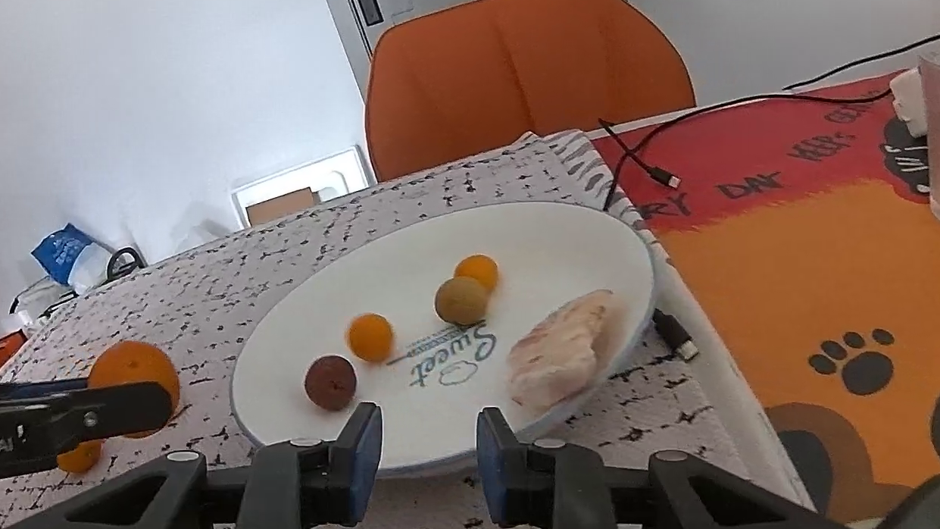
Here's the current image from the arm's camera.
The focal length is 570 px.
Q1. Distance between the large orange at (130, 362) and the white plate at (555, 252) please
(A) 0.218 m
(B) 0.129 m
A1. A

Q2. I'd like to know the width of the peeled mandarin at (370, 334).
(A) 0.052 m
(B) 0.113 m
(C) 0.244 m
(D) 0.024 m
A2. D

Q3. What is the distance between the camera and the white plate?
(A) 0.300 m
(B) 0.428 m
A3. A

